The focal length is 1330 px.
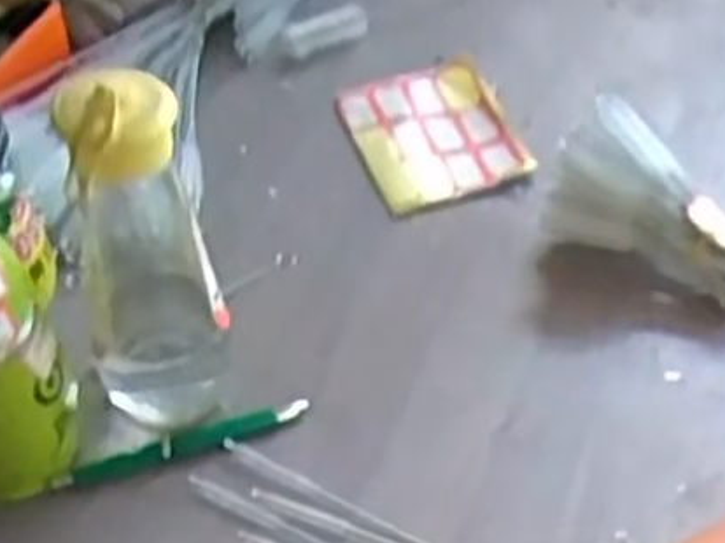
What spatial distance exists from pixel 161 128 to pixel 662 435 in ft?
0.988

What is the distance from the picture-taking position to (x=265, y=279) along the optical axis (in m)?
0.774

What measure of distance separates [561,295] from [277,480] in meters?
0.209

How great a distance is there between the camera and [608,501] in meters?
0.659

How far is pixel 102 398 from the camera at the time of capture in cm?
72.1

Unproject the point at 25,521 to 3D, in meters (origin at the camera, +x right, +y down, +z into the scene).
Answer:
(-0.167, 0.124, 0.675)

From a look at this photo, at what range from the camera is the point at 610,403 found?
0.704m

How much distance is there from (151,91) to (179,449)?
199 millimetres

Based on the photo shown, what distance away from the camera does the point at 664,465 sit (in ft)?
2.216

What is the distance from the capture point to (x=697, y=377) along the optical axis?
2.371 ft

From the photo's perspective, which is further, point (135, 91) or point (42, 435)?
point (42, 435)

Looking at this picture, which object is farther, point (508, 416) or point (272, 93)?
point (272, 93)

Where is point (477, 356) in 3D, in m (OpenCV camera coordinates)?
(0.063, 0.047, 0.733)

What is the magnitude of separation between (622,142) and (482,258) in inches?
4.22

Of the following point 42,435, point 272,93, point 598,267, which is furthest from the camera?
point 272,93

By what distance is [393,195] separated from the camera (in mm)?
844

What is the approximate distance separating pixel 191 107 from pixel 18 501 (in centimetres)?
30.0

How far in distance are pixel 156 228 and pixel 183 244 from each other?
16mm

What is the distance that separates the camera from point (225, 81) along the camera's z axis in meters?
0.902

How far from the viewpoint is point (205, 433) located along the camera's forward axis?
699mm

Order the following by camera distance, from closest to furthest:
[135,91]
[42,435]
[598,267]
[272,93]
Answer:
[135,91] < [42,435] < [598,267] < [272,93]

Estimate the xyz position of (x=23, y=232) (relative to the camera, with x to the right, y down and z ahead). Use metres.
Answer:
(-0.180, -0.021, 0.731)
